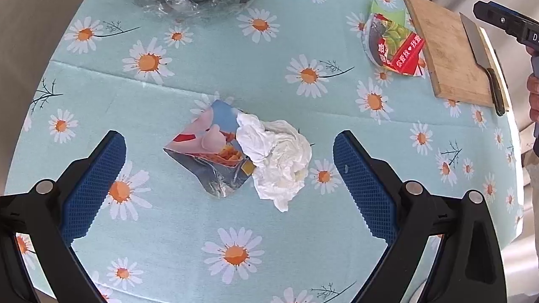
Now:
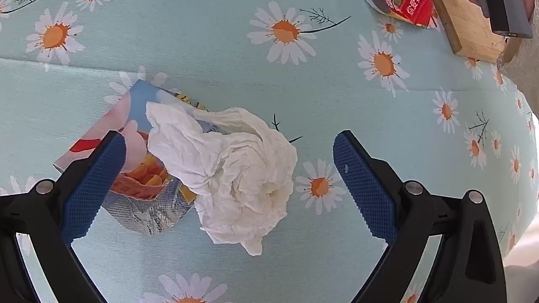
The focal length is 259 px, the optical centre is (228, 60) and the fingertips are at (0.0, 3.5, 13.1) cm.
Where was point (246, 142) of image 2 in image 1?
[287, 138]
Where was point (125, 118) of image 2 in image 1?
[209, 123]
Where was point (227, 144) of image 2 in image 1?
[276, 139]
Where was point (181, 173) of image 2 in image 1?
[251, 152]
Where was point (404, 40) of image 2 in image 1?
[393, 85]
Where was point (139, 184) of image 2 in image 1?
[224, 159]
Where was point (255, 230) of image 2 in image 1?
[285, 192]
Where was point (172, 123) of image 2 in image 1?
[250, 124]
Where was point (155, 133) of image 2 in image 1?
[240, 129]
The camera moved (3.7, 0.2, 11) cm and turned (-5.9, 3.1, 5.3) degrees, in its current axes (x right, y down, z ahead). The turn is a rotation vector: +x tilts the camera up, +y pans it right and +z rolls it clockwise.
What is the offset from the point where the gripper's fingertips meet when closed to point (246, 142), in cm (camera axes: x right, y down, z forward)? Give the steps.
Match in image 1: (287, 138)
Lens distortion: too large to triangulate
Estimated depth: about 12.1 cm
Right of the camera = (x - centre x) * depth / focal length = (246 - 228) * 12.1 / 259 = 0.8 cm
Down from the camera = (y - centre y) * depth / focal length = (142 - 60) * 12.1 / 259 = 3.8 cm
Offset = (right, down, depth) - fingertips = (0.8, 3.8, 12.1) - (0.0, 3.5, 13.1) = (0.8, 0.3, -1.0) cm
Between the fingers? yes
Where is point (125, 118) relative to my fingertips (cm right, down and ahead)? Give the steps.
Match in image 1: (209, 123)
Lens distortion: too large to triangulate
Estimated depth: about 15.0 cm
Right of the camera: about -6.5 cm
Down from the camera: about 3.6 cm
Offset = (right, down, depth) - fingertips = (-6.5, 3.6, 15.0) - (0.0, 3.5, 13.1) = (-6.5, 0.1, 1.9) cm
Between the fingers? no
